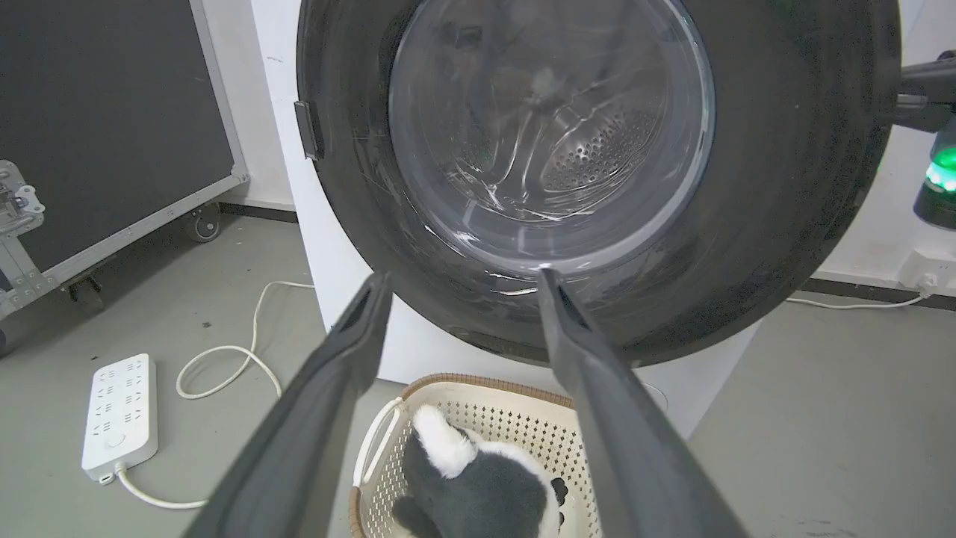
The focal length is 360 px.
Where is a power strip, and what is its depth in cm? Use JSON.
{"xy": [121, 441], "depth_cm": 53.9}
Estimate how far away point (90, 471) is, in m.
0.503
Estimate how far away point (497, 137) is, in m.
0.424
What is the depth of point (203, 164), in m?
1.010
